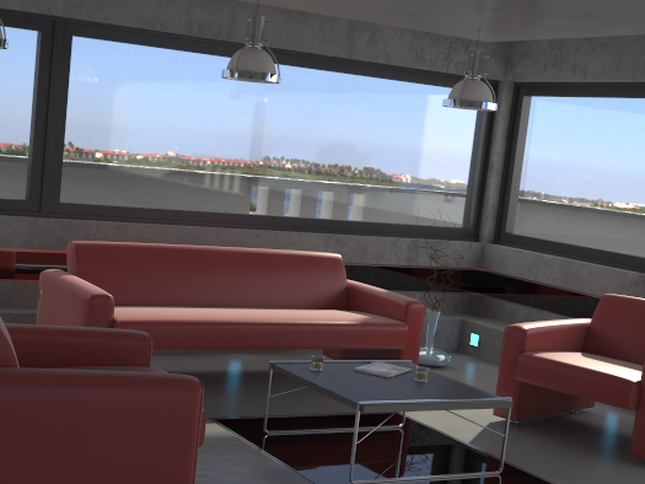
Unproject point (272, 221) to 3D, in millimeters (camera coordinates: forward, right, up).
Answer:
(9207, -428, 170)

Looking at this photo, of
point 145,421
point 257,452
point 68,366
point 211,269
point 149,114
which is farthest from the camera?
point 149,114

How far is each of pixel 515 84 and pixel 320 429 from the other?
15.7 feet

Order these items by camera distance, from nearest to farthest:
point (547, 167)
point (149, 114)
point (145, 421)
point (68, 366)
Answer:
1. point (145, 421)
2. point (68, 366)
3. point (149, 114)
4. point (547, 167)

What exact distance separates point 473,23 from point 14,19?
3.28 metres

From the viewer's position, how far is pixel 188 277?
307 inches

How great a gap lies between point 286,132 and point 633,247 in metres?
2.97

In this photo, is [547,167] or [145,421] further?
[547,167]

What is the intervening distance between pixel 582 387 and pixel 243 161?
3522 mm

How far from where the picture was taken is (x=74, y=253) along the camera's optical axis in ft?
24.3

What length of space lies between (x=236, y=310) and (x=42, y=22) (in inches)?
102

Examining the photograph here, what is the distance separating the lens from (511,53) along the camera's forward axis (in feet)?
33.2

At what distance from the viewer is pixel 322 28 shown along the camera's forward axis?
29.9 ft

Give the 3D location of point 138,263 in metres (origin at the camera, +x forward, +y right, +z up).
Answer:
(7.62, -1.30, -0.15)

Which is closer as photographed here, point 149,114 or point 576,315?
point 149,114

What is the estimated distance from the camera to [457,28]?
8064 mm

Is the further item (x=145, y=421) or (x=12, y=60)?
(x=12, y=60)

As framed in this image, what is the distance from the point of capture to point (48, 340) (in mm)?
5287

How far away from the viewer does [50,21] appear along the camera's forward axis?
7989 mm

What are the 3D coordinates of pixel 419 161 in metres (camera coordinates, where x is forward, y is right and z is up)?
(9.99, 0.87, 0.72)

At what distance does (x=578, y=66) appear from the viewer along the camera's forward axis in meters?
9.43

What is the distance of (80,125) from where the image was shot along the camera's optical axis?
325 inches

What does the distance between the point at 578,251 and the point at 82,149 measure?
168 inches
